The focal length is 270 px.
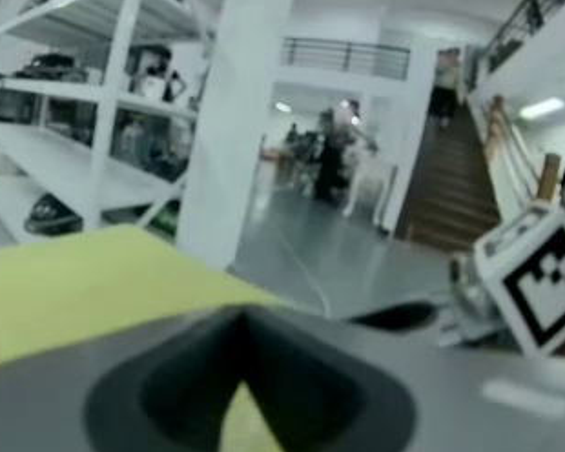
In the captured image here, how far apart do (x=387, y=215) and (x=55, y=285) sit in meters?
2.902

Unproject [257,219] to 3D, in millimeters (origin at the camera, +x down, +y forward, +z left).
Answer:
(-53, 2414, 213)

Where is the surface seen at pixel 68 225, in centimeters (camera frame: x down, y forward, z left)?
(4.2, 127.8, 119.1)

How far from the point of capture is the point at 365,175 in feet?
10.429

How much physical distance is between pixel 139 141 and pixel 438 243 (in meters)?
3.948

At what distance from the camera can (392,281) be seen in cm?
185.6

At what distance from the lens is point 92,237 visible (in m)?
0.564

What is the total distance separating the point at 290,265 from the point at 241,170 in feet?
2.457

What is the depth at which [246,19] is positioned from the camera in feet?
3.015

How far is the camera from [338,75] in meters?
5.891

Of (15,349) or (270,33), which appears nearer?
(15,349)

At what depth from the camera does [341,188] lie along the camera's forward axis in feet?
12.786

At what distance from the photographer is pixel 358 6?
556.1 cm

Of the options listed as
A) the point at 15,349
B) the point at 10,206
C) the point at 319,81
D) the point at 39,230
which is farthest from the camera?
the point at 319,81

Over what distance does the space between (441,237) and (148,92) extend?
325.0cm

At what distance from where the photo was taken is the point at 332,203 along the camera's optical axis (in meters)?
3.884

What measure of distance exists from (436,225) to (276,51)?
2873mm

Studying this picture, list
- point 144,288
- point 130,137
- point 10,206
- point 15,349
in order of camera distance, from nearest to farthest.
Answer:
point 15,349
point 144,288
point 10,206
point 130,137

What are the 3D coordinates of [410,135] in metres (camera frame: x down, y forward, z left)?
(-0.868, 2.622, -1.329)

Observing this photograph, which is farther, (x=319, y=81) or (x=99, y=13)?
(x=319, y=81)

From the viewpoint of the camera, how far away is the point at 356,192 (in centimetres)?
324.3

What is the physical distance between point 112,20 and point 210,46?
614 millimetres

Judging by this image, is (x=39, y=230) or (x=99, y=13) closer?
(x=99, y=13)
